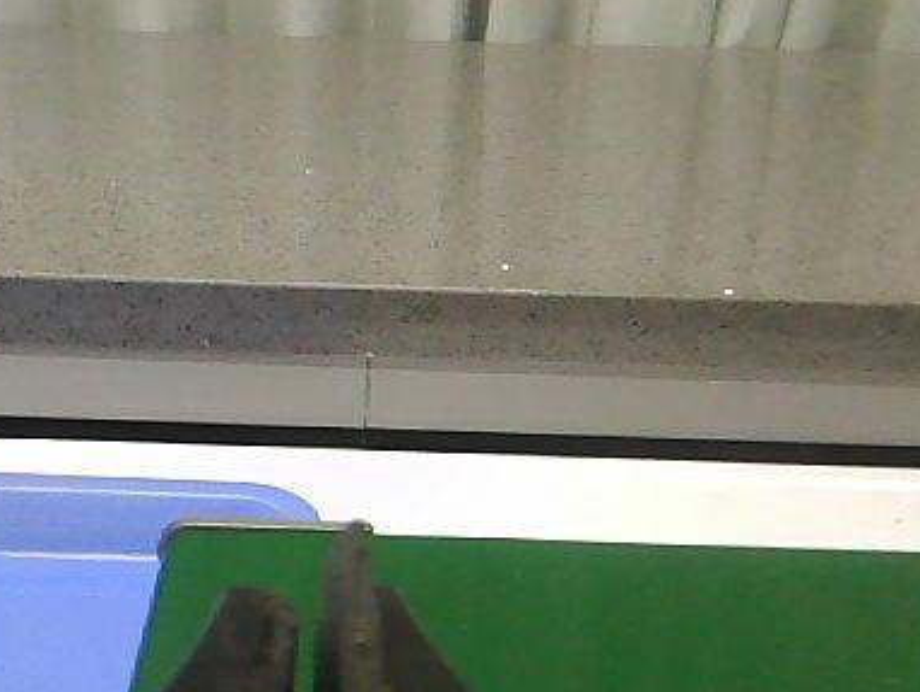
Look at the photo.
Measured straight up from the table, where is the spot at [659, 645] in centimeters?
Around 6.7 centimetres.

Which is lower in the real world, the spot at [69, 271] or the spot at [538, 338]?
The spot at [538, 338].

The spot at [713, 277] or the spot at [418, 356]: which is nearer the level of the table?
The spot at [418, 356].

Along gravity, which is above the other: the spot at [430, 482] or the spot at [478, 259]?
The spot at [478, 259].

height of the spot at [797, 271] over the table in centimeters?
Around 9.4 centimetres.

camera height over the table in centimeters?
Around 31.5 centimetres.

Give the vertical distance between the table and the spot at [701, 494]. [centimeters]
Around 0.0 centimetres.

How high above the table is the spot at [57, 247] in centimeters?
Around 9.5 centimetres.

